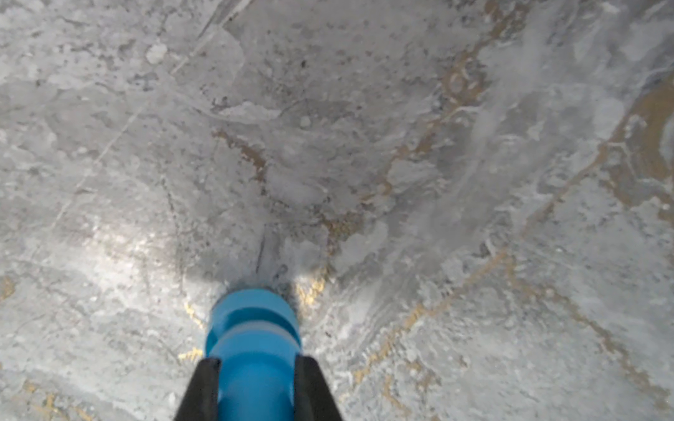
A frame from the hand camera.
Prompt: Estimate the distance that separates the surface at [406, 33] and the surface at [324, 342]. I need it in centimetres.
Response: 8

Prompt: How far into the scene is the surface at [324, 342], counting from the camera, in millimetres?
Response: 129

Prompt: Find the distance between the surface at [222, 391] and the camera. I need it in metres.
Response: 0.09

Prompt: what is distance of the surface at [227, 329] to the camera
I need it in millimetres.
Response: 108

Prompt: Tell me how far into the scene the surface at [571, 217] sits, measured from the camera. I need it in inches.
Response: 5

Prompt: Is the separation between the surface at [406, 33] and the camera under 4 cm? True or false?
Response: False.

